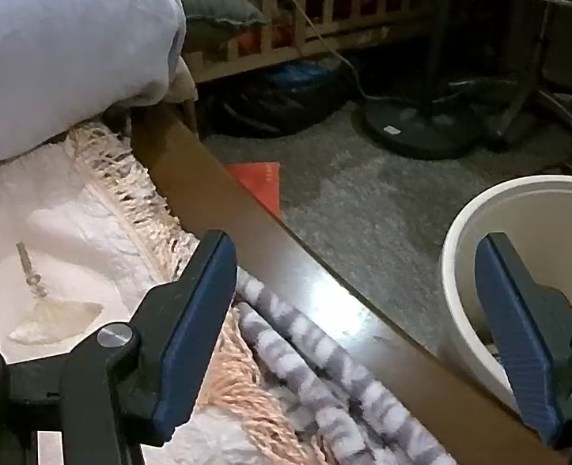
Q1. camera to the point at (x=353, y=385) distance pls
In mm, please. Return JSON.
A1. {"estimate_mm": 256}

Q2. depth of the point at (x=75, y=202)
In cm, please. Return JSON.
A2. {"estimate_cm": 36.0}

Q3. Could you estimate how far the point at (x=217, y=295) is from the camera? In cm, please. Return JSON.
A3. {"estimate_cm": 11.4}

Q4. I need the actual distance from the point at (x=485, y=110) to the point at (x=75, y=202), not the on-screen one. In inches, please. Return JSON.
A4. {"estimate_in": 48.0}

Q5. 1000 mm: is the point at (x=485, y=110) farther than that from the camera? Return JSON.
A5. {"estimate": true}

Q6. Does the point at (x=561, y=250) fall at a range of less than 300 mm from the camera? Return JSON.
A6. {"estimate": false}

